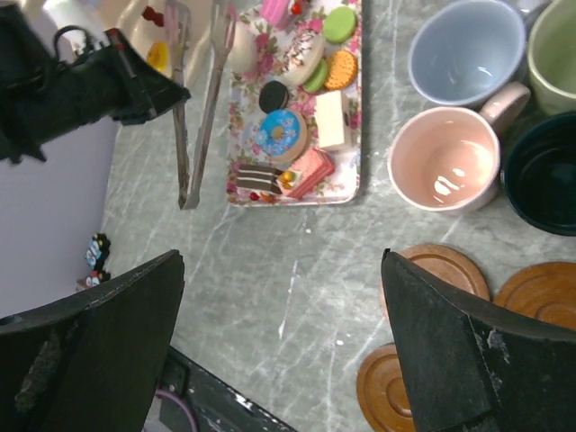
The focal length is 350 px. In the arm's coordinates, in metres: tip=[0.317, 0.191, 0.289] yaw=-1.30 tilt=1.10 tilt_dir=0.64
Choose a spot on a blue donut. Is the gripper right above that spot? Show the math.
Blue donut: pixel (284, 119)
Going straight down, the gripper lands at: (438, 255)
Offset right in the picture ≈ -0.171 m
Offset up in the picture ≈ 0.172 m
Picture right, in the arm's axes = (cos(yaw), sin(yaw)) = (cos(-1.30), sin(-1.30)) = (0.267, -0.964)
Picture up, in the arm's axes = (-sin(yaw), cos(yaw)) = (0.964, 0.267)
Move = offset right · picture right + offset up · picture up = -0.171 · (0.267, -0.964) + 0.172 · (0.964, 0.267) = (0.120, 0.211) m
New position = tip + move = (0.317, 0.191) + (0.120, 0.211) = (0.437, 0.402) m
Distance to move = √(0.120² + 0.211²) = 0.243 m
Lined up (within 0.02 m)? 0.243 ≥ 0.02, so no
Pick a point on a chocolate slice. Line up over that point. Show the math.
Chocolate slice: pixel (255, 177)
Going straight down, the gripper lands at: (438, 255)
Offset right in the picture ≈ -0.228 m
Offset up in the picture ≈ 0.104 m
Picture right, in the arm's axes = (cos(yaw), sin(yaw)) = (cos(-1.30), sin(-1.30)) = (0.267, -0.964)
Picture up, in the arm's axes = (-sin(yaw), cos(yaw)) = (0.964, 0.267)
Move = offset right · picture right + offset up · picture up = -0.228 · (0.267, -0.964) + 0.104 · (0.964, 0.267) = (0.039, 0.248) m
New position = tip + move = (0.317, 0.191) + (0.039, 0.248) = (0.356, 0.439) m
Distance to move = √(0.039² + 0.248²) = 0.251 m
Lined up before the move (within 0.02 m)? 0.251 ≥ 0.02, so no
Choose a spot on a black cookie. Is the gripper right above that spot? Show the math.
Black cookie: pixel (274, 94)
Going straight down, the gripper lands at: (438, 255)
Offset right in the picture ≈ -0.202 m
Offset up in the picture ≈ 0.219 m
Picture right, in the arm's axes = (cos(yaw), sin(yaw)) = (cos(-1.30), sin(-1.30)) = (0.267, -0.964)
Picture up, in the arm's axes = (-sin(yaw), cos(yaw)) = (0.964, 0.267)
Move = offset right · picture right + offset up · picture up = -0.202 · (0.267, -0.964) + 0.219 · (0.964, 0.267) = (0.157, 0.253) m
New position = tip + move = (0.317, 0.191) + (0.157, 0.253) = (0.474, 0.444) m
Distance to move = √(0.157² + 0.253²) = 0.298 m
Lined up (within 0.02 m)? 0.298 ≥ 0.02, so no
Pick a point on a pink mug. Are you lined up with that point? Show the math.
Pink mug: pixel (445, 152)
Going straight down, the gripper lands at: (438, 255)
Offset right in the picture ≈ 0.012 m
Offset up in the picture ≈ 0.107 m
Picture right, in the arm's axes = (cos(yaw), sin(yaw)) = (cos(-1.30), sin(-1.30)) = (0.267, -0.964)
Picture up, in the arm's axes = (-sin(yaw), cos(yaw)) = (0.964, 0.267)
Move = offset right · picture right + offset up · picture up = 0.012 · (0.267, -0.964) + 0.107 · (0.964, 0.267) = (0.106, 0.017) m
New position = tip + move = (0.317, 0.191) + (0.106, 0.017) = (0.423, 0.208) m
Distance to move = √(0.106² + 0.017²) = 0.107 m
Lined up (within 0.02 m)? 0.107 ≥ 0.02, so no
